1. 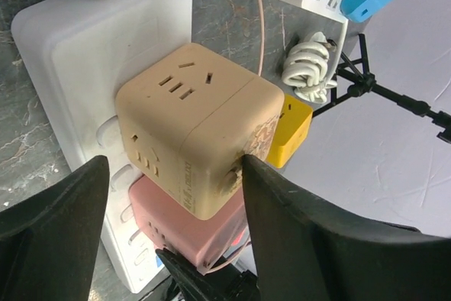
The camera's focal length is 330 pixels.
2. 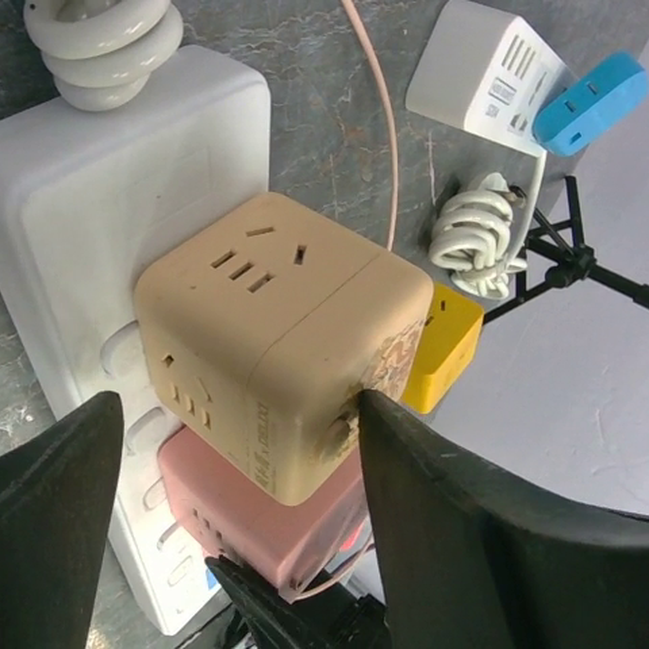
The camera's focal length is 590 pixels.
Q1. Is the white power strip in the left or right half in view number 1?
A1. Left.

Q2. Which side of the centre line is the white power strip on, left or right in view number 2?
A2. Left.

